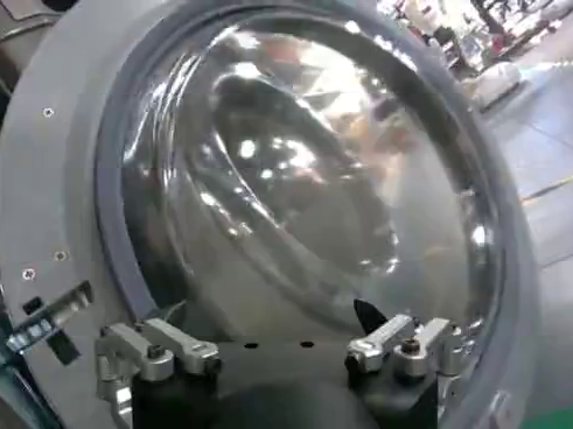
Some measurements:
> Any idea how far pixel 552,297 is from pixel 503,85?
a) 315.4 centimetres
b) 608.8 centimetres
a)
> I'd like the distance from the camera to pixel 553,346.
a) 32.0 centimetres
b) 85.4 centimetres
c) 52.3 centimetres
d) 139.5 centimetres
b)
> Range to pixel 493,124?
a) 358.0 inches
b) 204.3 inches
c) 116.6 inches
c)
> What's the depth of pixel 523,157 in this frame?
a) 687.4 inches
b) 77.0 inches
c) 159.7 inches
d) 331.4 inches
b)
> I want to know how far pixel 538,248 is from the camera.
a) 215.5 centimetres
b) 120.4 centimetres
b)
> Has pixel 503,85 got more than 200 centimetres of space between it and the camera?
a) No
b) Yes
b)
